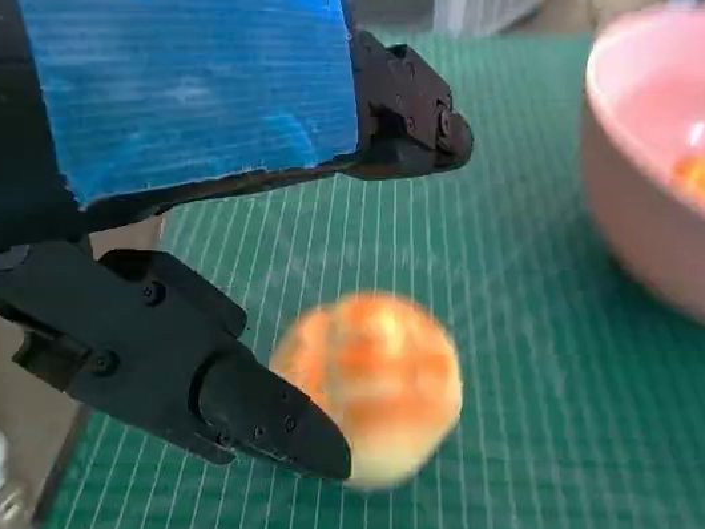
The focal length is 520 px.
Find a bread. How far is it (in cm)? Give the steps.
Position in the image: (374, 360)
Endpoints: (330, 306), (429, 456)
Size in the image = sqrt((429 - 330)^2 + (456 - 306)^2) = 180 px
Actual size ≈ 7.0 cm
Depth = focal length * actual size / size in the image = 520 * 7.0 / 180 = 20.2 cm
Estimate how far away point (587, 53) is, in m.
0.439
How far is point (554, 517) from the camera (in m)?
0.204
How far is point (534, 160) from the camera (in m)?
0.347
